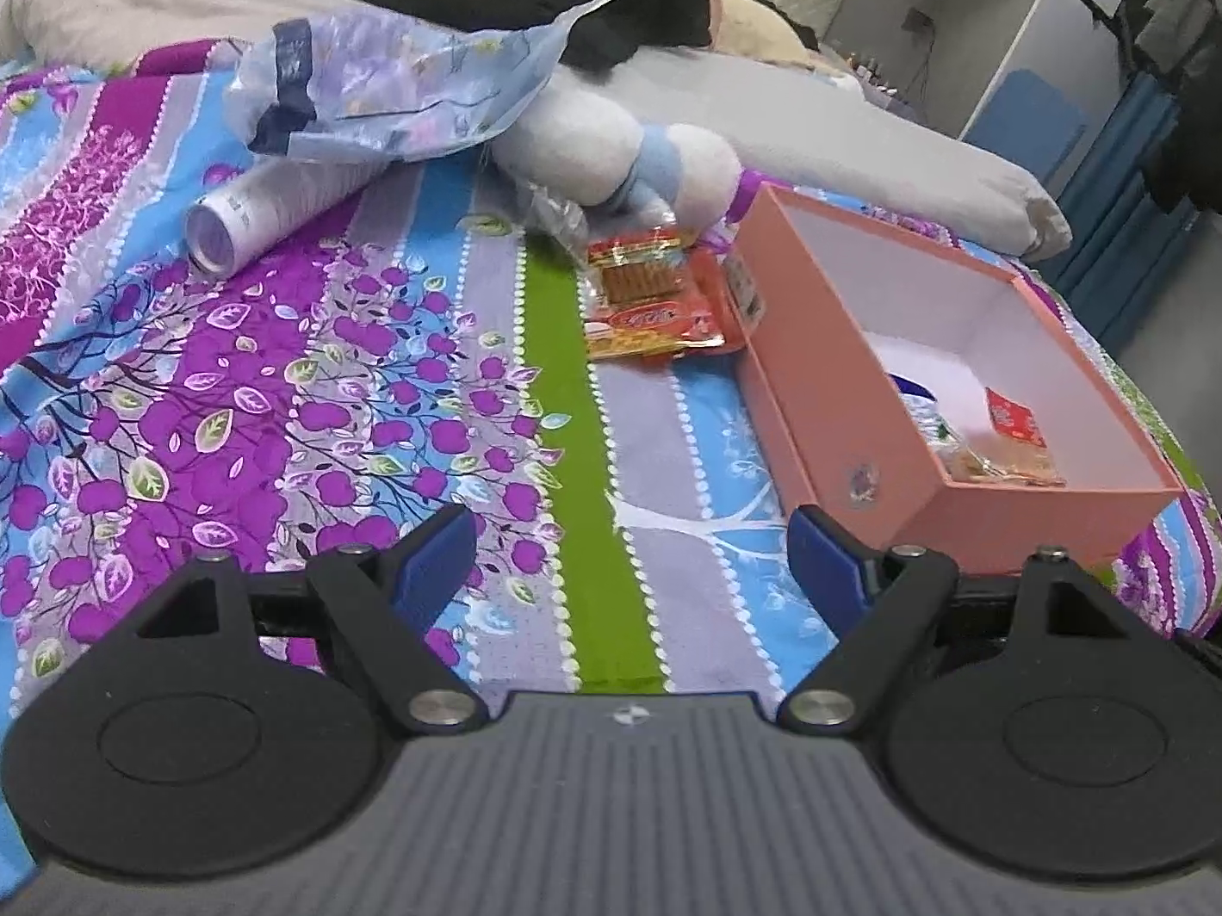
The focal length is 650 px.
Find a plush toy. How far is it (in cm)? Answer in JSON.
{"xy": [575, 141], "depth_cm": 50.2}
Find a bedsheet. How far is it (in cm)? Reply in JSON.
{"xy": [135, 410], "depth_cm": 26.0}
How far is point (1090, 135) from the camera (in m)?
1.980
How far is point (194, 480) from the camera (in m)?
0.258
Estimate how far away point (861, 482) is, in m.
0.330
